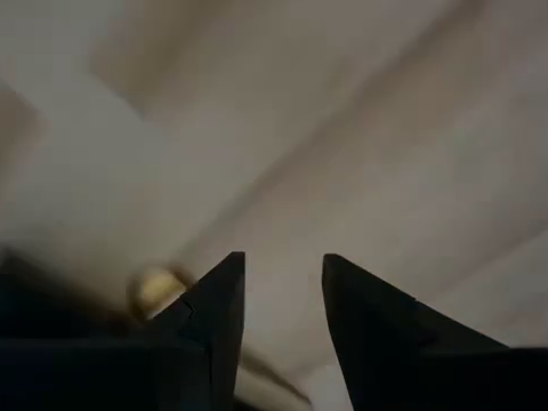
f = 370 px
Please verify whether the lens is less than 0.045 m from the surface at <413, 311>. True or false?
False.
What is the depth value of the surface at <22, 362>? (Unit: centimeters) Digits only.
3.3
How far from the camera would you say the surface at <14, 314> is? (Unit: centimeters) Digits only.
18.7
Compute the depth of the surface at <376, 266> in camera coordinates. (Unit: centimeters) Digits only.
22.0
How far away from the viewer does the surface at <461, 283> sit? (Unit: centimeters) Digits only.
23.2
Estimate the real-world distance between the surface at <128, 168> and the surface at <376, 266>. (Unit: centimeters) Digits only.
14.8
